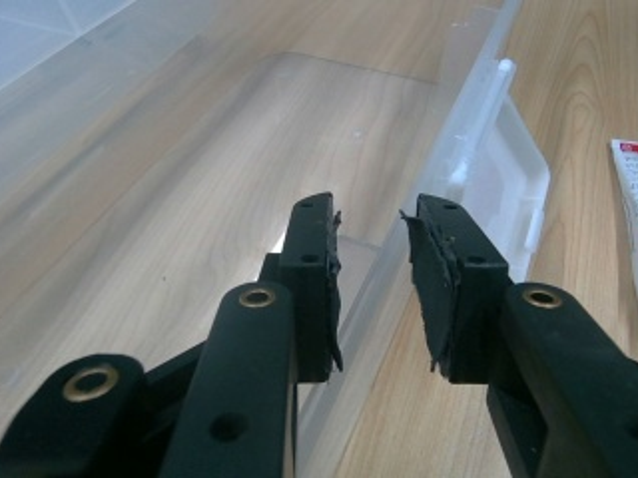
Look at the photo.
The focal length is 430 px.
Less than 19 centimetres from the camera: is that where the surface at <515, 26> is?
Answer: no
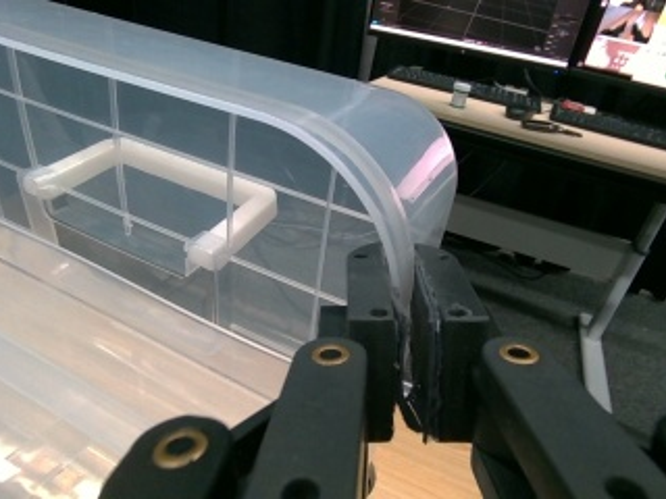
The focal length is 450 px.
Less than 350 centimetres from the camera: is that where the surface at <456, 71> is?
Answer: yes
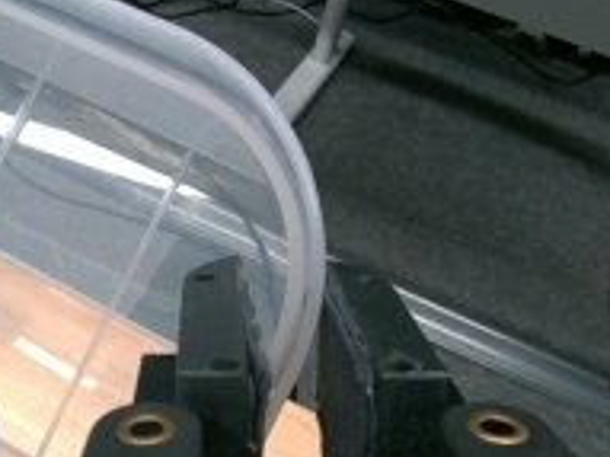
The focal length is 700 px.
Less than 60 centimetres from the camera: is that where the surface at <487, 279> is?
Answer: no
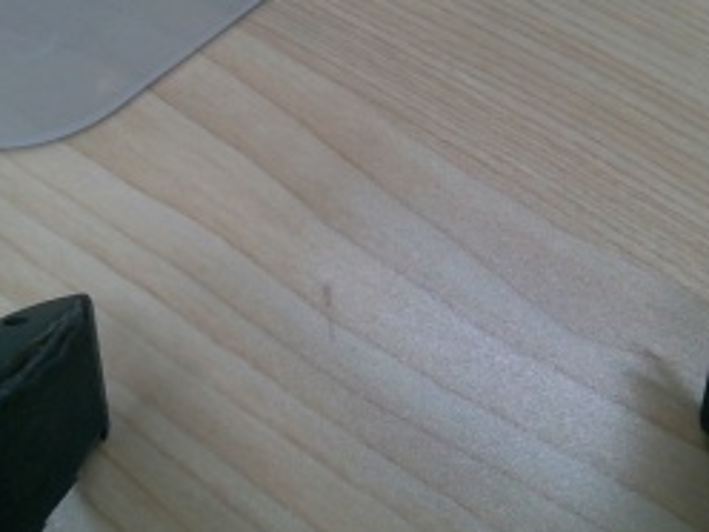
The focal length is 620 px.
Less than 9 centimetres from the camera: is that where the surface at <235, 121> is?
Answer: no
